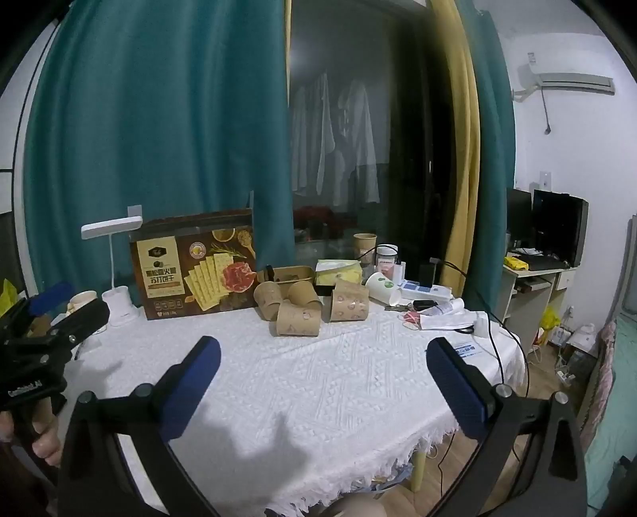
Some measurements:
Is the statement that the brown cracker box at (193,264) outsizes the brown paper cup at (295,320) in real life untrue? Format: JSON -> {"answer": "no"}
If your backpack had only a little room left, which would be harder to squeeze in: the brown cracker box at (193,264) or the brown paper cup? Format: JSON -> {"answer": "the brown cracker box"}
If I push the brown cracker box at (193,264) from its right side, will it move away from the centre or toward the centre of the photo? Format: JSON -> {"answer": "away from the centre"}
